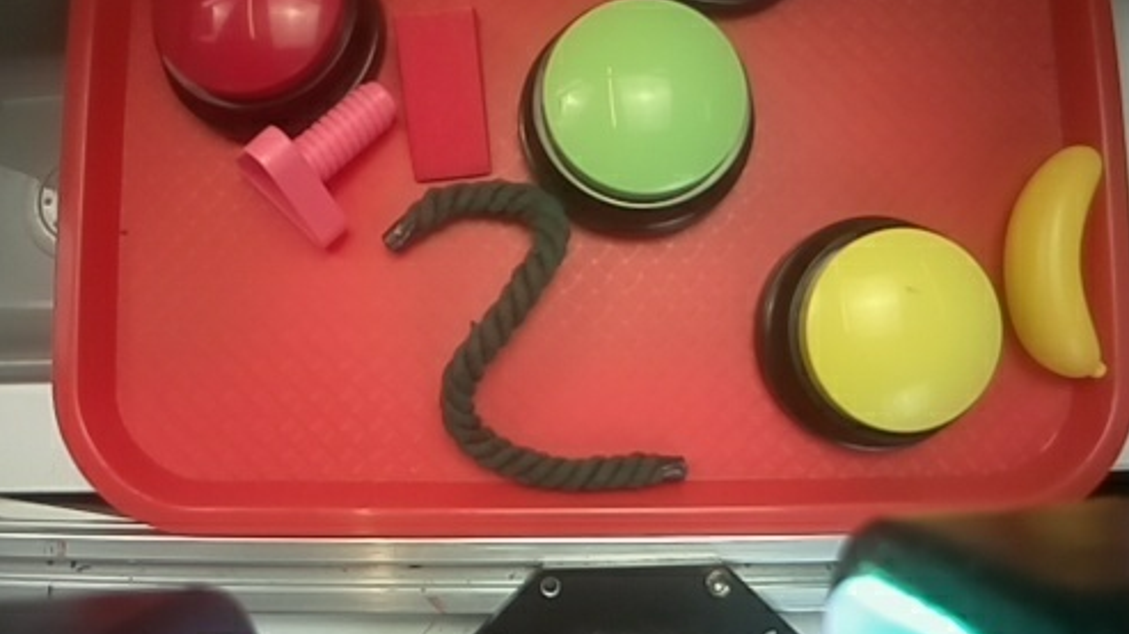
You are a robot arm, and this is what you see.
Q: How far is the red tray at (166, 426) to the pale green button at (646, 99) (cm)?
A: 21.1 cm.
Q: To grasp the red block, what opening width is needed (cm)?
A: 3.0 cm.
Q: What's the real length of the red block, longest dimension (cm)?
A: 6.0 cm.
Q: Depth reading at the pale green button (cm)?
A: 25.2 cm.
